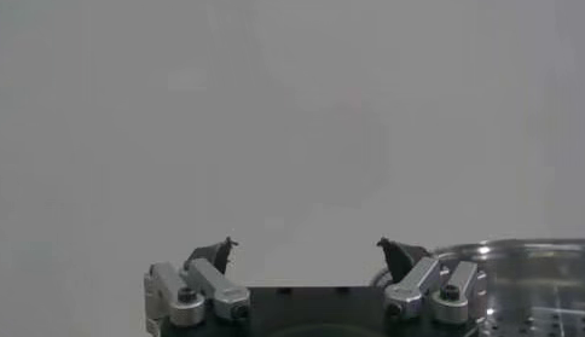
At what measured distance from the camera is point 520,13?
1.987 feet

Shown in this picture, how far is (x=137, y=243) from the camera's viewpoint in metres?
0.61

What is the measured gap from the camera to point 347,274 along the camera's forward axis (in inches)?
24.73

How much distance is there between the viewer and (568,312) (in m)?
0.39

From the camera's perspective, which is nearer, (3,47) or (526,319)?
(526,319)

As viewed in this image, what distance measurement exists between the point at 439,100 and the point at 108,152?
50.9 centimetres

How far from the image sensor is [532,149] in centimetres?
62.7

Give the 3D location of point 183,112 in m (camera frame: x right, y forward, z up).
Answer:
(-0.164, 0.590, 0.083)

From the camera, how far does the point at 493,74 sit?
2.005 feet

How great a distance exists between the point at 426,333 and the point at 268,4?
53.8 centimetres

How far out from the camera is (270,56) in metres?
0.59

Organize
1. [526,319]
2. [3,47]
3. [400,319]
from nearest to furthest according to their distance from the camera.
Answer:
[400,319]
[526,319]
[3,47]

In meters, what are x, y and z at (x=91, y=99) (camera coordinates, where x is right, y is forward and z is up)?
(-0.300, 0.581, 0.103)

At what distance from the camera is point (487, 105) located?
0.61 meters

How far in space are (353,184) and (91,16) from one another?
46.4cm

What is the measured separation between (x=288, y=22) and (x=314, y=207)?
0.922 ft

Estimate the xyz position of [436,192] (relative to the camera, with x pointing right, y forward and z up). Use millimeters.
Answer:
(225, 623, -37)

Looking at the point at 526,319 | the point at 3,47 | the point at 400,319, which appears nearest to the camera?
the point at 400,319

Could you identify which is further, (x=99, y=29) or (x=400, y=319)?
(x=99, y=29)

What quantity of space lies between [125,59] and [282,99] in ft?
0.79

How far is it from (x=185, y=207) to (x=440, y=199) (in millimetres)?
394

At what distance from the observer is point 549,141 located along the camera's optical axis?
2.058 feet

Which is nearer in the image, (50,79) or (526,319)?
(526,319)
